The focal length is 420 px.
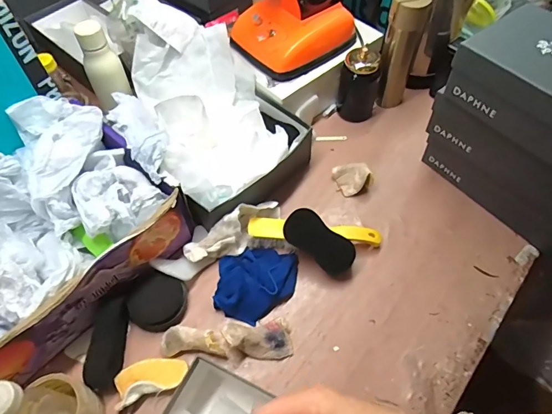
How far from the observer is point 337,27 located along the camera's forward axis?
2.635ft

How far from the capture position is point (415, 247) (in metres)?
0.729

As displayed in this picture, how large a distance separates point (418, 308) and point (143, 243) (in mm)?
448

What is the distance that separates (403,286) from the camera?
69.4 cm

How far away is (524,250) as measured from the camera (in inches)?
28.18

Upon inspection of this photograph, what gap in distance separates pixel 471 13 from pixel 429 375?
809 mm

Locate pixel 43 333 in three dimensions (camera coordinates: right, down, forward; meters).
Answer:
(-0.320, 0.174, 0.574)

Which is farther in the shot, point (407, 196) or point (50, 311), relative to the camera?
point (407, 196)

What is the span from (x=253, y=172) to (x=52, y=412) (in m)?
0.438

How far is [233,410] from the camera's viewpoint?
0.556 m

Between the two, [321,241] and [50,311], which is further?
[321,241]

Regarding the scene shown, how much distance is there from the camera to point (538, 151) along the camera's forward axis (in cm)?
57.5

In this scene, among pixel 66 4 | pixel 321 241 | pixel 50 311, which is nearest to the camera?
pixel 50 311

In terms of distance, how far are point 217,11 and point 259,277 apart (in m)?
0.725

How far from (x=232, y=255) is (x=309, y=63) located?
38.7 centimetres

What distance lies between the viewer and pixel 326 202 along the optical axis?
77.7 cm

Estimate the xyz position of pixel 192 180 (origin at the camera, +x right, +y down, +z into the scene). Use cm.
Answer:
(-13.3, -4.3, 66.8)

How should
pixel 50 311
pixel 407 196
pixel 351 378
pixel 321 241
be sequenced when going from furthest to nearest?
pixel 407 196, pixel 321 241, pixel 351 378, pixel 50 311

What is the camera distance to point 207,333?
0.616 m

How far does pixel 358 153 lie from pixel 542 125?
0.355m

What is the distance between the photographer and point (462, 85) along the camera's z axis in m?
0.608

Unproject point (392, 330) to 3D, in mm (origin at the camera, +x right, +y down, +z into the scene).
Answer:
(182, 193, 655)
